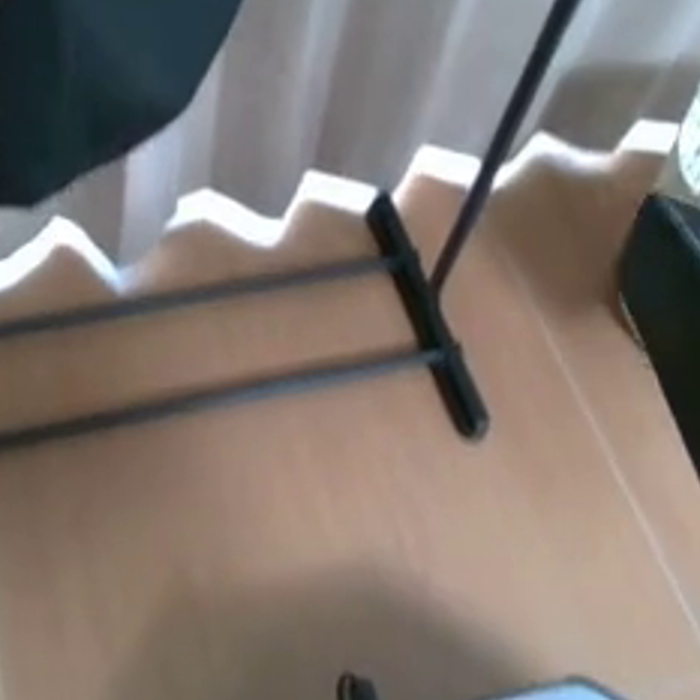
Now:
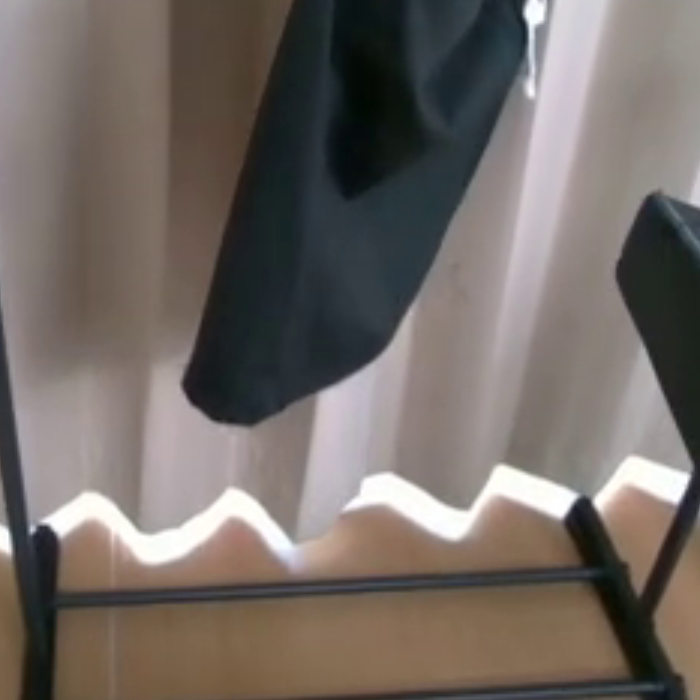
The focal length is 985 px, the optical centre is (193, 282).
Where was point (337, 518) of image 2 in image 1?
[158, 238]
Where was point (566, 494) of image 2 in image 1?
[367, 191]
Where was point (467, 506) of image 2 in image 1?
[279, 214]
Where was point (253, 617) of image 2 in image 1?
[87, 337]
